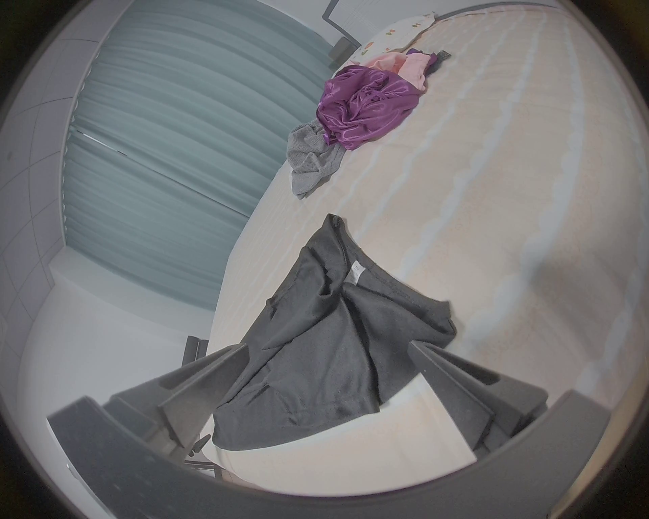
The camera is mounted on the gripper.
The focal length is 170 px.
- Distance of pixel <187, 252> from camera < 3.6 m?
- Yes.
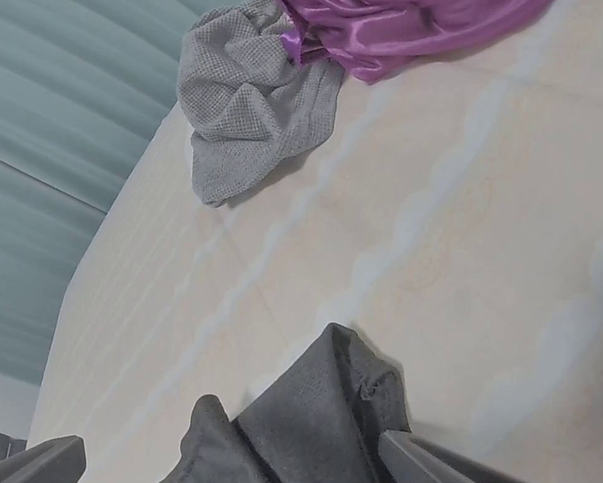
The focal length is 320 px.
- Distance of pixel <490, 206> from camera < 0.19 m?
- Yes.
